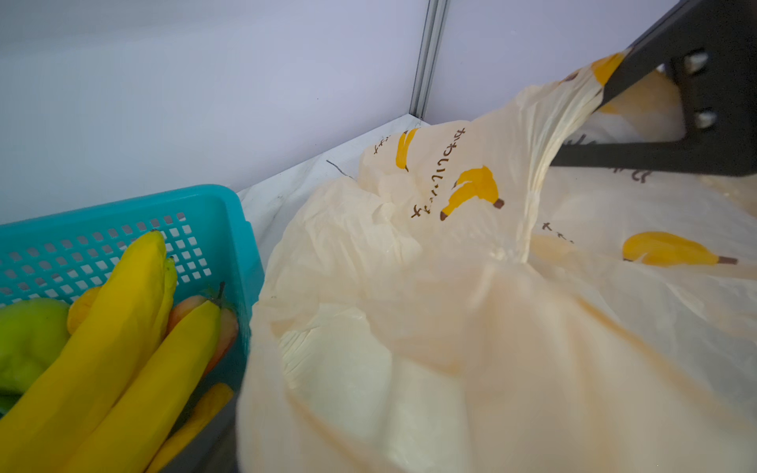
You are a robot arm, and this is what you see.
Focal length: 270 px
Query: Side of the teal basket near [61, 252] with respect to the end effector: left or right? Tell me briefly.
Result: Left, judging by the image.
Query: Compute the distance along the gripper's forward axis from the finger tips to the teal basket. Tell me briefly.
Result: About 13.9 centimetres, forward only.
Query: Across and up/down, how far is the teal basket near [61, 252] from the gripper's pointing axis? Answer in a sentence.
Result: Move 26.5 centimetres left and 2.9 centimetres down.
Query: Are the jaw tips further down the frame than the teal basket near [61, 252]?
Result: Yes.
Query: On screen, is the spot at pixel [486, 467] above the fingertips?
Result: No.
